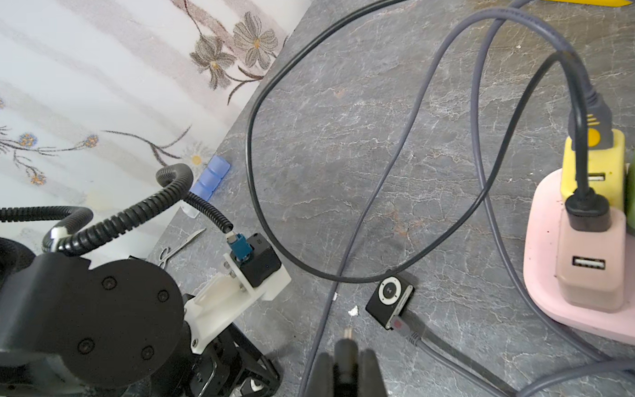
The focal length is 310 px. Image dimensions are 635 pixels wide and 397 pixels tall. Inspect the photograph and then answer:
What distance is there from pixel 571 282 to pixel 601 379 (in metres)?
0.08

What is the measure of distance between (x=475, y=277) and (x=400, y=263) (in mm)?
68

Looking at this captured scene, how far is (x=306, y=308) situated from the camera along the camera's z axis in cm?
33.6

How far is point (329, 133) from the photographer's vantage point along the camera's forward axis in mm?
448

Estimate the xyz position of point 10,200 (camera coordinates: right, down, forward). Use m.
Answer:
(-0.526, 0.003, 0.579)

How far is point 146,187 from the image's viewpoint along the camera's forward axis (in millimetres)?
689

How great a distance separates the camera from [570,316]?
0.553 feet

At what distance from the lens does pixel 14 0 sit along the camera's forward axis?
0.52 meters

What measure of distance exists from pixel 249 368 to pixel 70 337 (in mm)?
146

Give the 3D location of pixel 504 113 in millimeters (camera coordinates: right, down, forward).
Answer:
(180, -75, 282)

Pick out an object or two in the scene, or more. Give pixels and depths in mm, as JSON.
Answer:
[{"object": "black plug", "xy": [345, 356], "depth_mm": 87}, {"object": "black player", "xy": [389, 302], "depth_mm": 262}]

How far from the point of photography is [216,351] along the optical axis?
254 mm

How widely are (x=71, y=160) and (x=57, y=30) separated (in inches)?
8.05

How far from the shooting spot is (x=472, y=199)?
10.52 inches

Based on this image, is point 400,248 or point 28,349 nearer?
point 28,349

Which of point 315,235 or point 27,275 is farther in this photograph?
point 315,235

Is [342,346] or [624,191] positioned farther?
[624,191]

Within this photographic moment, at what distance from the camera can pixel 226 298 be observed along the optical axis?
259 mm
